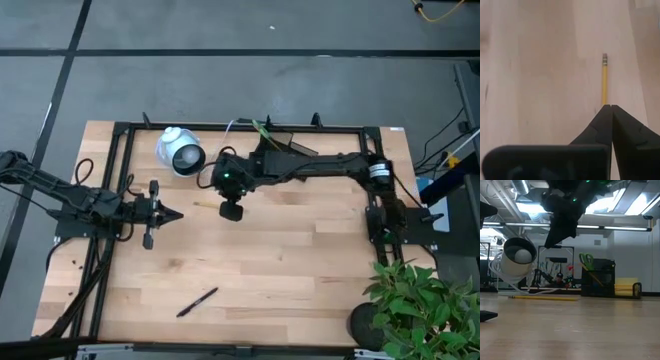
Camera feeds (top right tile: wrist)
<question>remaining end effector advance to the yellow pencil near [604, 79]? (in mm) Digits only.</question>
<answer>141</answer>
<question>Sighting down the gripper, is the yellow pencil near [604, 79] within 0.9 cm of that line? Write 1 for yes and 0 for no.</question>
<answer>0</answer>
